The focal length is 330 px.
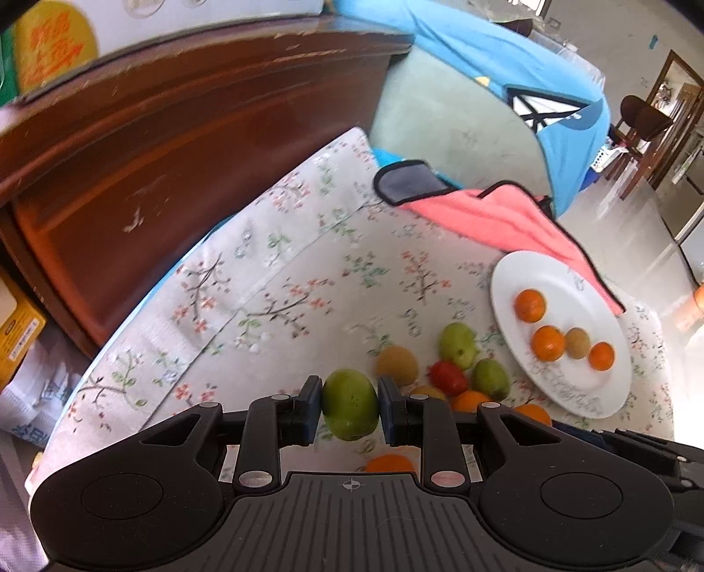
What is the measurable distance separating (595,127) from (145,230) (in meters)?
0.50

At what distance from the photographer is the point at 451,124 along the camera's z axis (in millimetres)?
397

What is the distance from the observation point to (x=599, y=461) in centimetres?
5.3

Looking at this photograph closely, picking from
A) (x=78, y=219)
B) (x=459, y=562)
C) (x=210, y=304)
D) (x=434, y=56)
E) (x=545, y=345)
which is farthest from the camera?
(x=434, y=56)

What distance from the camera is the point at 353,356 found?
0.23 metres

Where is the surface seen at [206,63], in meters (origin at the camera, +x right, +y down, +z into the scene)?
(-0.077, -0.127, 0.125)

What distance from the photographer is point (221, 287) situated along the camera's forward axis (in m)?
0.24

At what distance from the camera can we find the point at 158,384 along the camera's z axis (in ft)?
0.60

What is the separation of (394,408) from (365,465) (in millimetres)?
107

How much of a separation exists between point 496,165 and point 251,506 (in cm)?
47.8

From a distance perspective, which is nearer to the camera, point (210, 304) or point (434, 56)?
point (210, 304)

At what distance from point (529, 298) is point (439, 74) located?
1.053 ft

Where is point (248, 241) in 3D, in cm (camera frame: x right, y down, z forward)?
(-8.4, -5.0, 25.2)

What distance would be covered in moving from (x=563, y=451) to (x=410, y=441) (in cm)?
4.9

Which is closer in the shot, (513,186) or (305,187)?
(305,187)

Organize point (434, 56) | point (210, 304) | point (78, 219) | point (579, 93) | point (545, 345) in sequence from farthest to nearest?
point (434, 56), point (579, 93), point (545, 345), point (210, 304), point (78, 219)

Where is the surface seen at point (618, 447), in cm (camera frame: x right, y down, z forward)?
(15.6, 8.4, 13.1)

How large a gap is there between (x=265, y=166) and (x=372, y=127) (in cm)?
26.7

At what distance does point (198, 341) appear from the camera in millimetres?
207

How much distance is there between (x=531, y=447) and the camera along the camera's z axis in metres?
0.07

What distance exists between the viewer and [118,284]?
0.582 ft

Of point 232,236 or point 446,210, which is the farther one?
point 446,210

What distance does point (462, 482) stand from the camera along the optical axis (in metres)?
0.06
